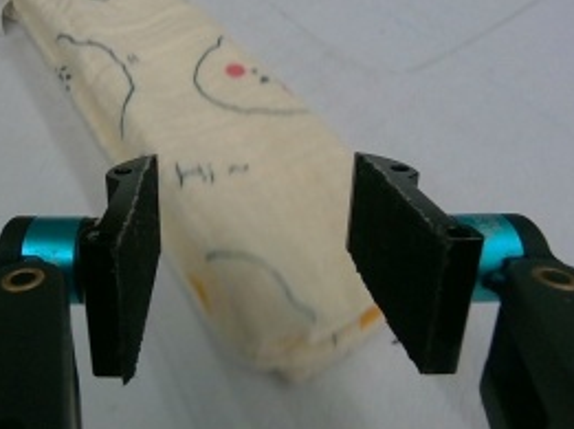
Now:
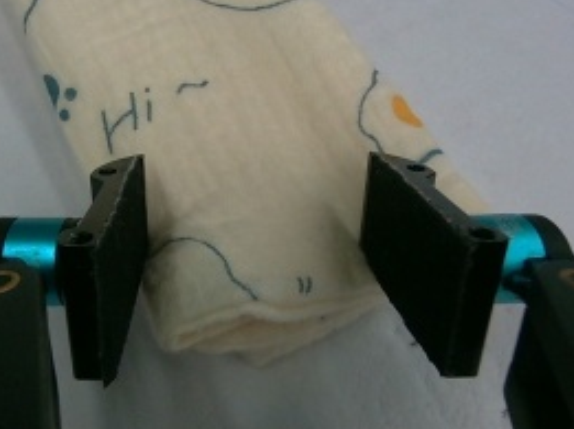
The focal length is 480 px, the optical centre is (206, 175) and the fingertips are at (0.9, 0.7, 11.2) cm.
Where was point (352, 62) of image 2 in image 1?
[341, 157]
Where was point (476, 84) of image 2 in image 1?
[438, 158]
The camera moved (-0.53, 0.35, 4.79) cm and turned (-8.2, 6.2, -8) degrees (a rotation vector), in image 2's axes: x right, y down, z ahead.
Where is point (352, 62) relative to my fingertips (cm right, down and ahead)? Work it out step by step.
Same point in image 1: (341, 157)
Lens distortion: small
With the camera's turn undone = (341, 157) rotated by (8.2, -6.2, 8) degrees = (294, 104)
Disparity in x = 294 - 352 = -58 px
Pixels from centre = 294 - 206 = 88 px
Depth = (focal length × move right - pixels from centre × move ahead) / disparity = (480 × (-0.53) - 88 × 4.79) / (-58) = (-254.4 - 421.52) / (-58) = -675.92 / (-58) = 11.7 cm
Right of the camera = (x - centre x) × depth / focal length = (352 - 206) × 11.7 / 480 = 3.6 cm
Down from the camera = (y - centre y) × depth / focal length = (62 - 175) × 11.7 / 480 = -2.8 cm
Offset = (right, down, depth) - fingertips = (3.6, -2.8, 11.7) - (0.9, 0.7, 11.2) = (2.7, -3.5, 0.5) cm
Would the fingertips close on that exact spot? no
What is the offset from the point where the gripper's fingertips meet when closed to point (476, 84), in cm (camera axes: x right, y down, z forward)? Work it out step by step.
Same point in image 1: (438, 158)
Lens distortion: small
With the camera's turn undone = (438, 158) rotated by (8.2, -6.2, 8) degrees = (384, 119)
Disparity in x = 384 - 476 = -92 px
Pixels from centre = 384 - 206 = 178 px
Depth = (focal length × move right - pixels from centre × move ahead) / disparity = (480 × (-0.53) - 178 × 4.79) / (-92) = (-254.4 - 852.62) / (-92) = -1107.02 / (-92) = 12.0 cm
Right of the camera = (x - centre x) × depth / focal length = (476 - 206) × 12.0 / 480 = 6.8 cm
Down from the camera = (y - centre y) × depth / focal length = (84 - 175) × 12.0 / 480 = -2.3 cm
Offset = (right, down, depth) - fingertips = (6.8, -2.3, 12.0) - (0.9, 0.7, 11.2) = (5.9, -3.0, 0.8) cm
Would the fingertips close on that exact spot? no
